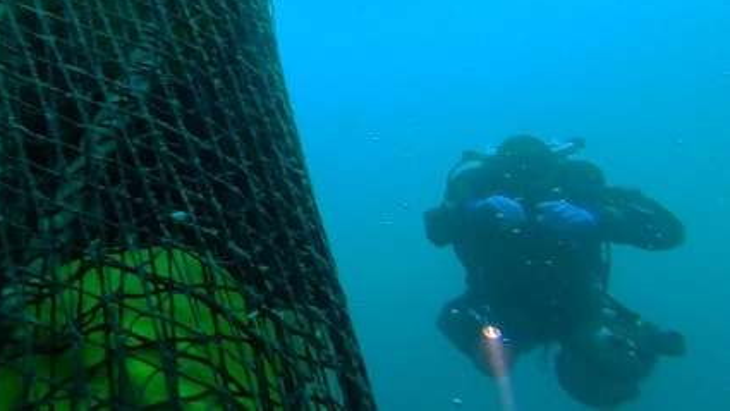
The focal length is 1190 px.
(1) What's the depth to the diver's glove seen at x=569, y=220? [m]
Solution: 2.96
